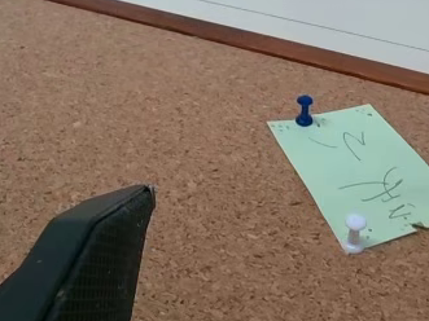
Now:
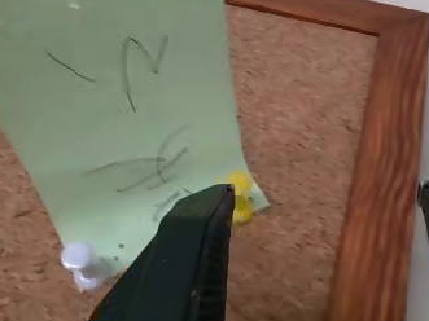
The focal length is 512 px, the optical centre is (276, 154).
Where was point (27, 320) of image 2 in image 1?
[314, 265]
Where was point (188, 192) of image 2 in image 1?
[411, 205]
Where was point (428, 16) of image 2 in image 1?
out of view
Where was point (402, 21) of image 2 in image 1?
out of view
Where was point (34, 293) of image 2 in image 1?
[315, 250]
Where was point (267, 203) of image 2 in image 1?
out of view
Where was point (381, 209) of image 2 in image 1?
out of view
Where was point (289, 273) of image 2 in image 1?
out of view
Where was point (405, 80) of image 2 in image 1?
out of view
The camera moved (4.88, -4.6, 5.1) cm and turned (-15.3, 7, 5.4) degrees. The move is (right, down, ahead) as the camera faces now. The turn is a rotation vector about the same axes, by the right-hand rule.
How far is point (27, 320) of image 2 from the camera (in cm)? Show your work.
Same point in image 1: (314, 265)
Lens distortion: small
Without the rotation = (314, 265) rotated by (15.3, -7, -5.4) degrees = (255, 125)
Shift in x = 255 - 27 = 228 px
Pixels from centre = 255 - 276 = -21 px
Depth = (focal length · move right - pixels from centre · move ahead) / shift = (512 · 4.88 - (-21) · 5.1) / 228 = (2498.56 - (-107.1)) / 228 = 2605.66 / 228 = 11.4 cm
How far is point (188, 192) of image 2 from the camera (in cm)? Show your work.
Same point in image 1: (411, 205)
Lens distortion: small
Without the rotation = (411, 205) rotated by (15.3, -7, -5.4) degrees = (345, 58)
Shift in x = 345 - 188 = 157 px
Pixels from centre = 345 - 276 = 69 px
Depth = (focal length · move right - pixels from centre · move ahead) / shift = (512 · 4.88 - 69 · 5.1) / 157 = (2498.56 - 351.9) / 157 = 2146.66 / 157 = 13.7 cm
